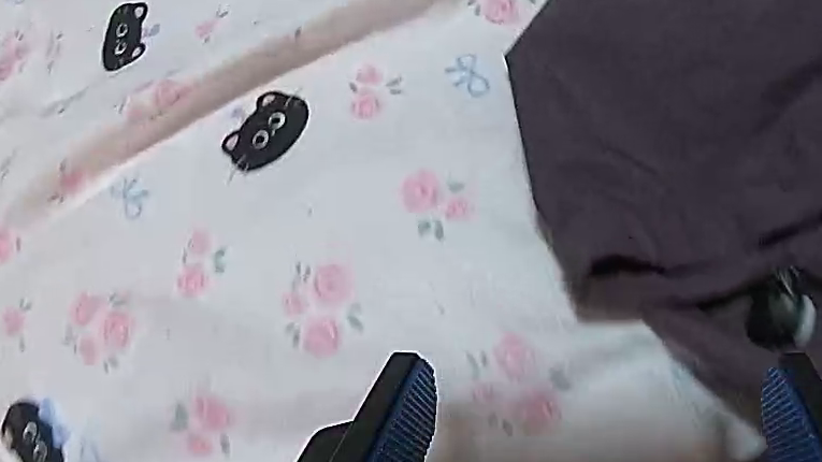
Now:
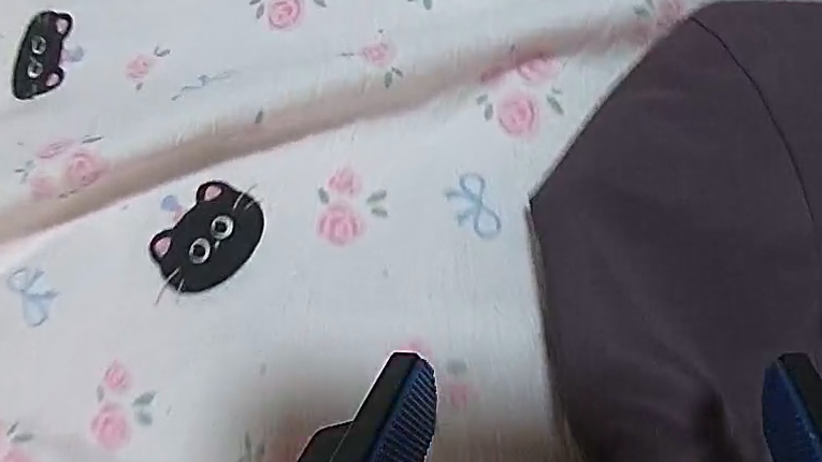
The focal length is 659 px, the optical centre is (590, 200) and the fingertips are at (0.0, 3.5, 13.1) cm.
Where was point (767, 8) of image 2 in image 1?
out of view
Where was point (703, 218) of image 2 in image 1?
[635, 44]
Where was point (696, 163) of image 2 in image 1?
[626, 6]
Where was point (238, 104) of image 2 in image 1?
[282, 27]
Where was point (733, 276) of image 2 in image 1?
[667, 87]
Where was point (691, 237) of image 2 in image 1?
[626, 59]
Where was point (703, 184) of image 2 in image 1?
[633, 19]
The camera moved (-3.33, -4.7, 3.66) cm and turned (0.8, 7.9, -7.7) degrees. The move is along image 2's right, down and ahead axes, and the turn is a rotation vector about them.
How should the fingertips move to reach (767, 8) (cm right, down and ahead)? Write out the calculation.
Match in image 1: out of view, so can't triangulate
Estimated depth: about 18.9 cm
Right of the camera: about 5.4 cm
Down from the camera: about -5.8 cm
Offset = (right, down, depth) - fingertips = (5.4, -5.8, 18.9) - (0.0, 3.5, 13.1) = (5.4, -9.3, 5.8) cm
Between the fingers? no
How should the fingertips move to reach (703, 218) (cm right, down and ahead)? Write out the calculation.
Match in image 1: (635, 44)
Lens distortion: small
With the camera's turn undone = (635, 44) rotated by (-0.8, -7.9, 7.7) degrees = (564, 55)
Shift in y = 55 - 218 = -163 px
Pixels from centre = 55 - 200 = -145 px
Depth = (focal length * move down - pixels from centre * move ahead) / shift = (659 * (-4.7) - (-145) * 3.66) / (-163) = (-3097.3 - (-530.7)) / (-163) = -2566.6 / (-163) = 15.7 cm
Right of the camera = (x - centre x) * depth / focal length = (703 - 590) * 15.7 / 659 = 2.7 cm
Down from the camera = (y - centre y) * depth / focal length = (218 - 200) * 15.7 / 659 = 0.4 cm
Offset = (right, down, depth) - fingertips = (2.7, 0.4, 15.7) - (0.0, 3.5, 13.1) = (2.7, -3.1, 2.6) cm
Between the fingers? no
